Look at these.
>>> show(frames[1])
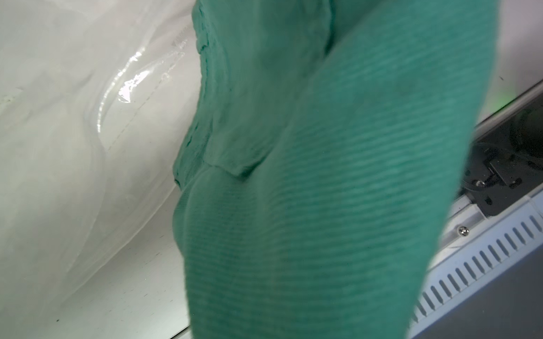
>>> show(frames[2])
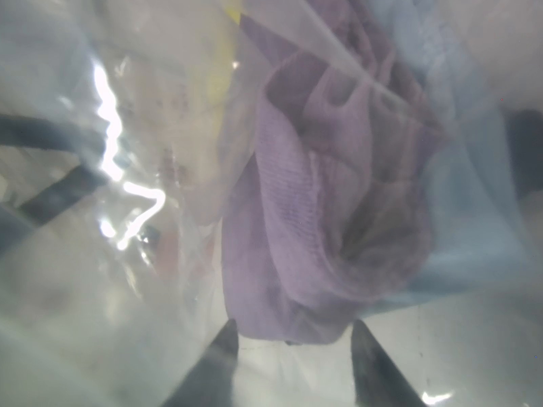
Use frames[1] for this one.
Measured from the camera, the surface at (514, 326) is 10.1 inches away.
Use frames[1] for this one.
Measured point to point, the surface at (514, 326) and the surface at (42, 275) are 21.2 inches apart.
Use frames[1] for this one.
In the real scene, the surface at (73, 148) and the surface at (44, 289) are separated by 6.5 inches, point to point.
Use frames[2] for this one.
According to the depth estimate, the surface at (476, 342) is 4.1 inches from the camera.
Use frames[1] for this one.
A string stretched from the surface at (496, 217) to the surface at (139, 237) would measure 16.3 inches.
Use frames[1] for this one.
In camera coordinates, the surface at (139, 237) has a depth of 11.5 inches.
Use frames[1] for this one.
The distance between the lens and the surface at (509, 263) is 10.4 inches.
